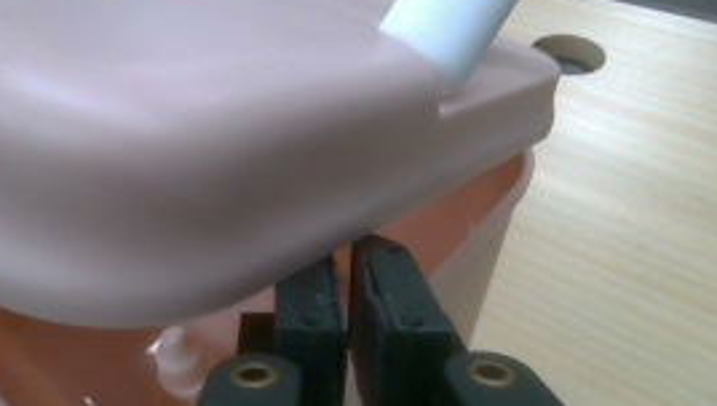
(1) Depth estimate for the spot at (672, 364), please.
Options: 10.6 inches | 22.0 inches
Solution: 10.6 inches
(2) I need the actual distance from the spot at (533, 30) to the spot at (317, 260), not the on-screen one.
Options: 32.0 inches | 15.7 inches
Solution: 15.7 inches
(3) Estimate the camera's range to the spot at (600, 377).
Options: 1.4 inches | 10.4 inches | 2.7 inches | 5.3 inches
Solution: 10.4 inches
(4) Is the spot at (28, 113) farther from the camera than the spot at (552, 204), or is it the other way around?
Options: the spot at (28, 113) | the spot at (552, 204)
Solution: the spot at (552, 204)
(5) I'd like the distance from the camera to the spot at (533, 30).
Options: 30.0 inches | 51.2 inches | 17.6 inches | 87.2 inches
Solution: 17.6 inches
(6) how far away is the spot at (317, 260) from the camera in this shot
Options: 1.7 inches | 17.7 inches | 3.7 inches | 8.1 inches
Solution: 3.7 inches
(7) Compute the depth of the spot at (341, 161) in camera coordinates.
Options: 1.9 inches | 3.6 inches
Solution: 3.6 inches
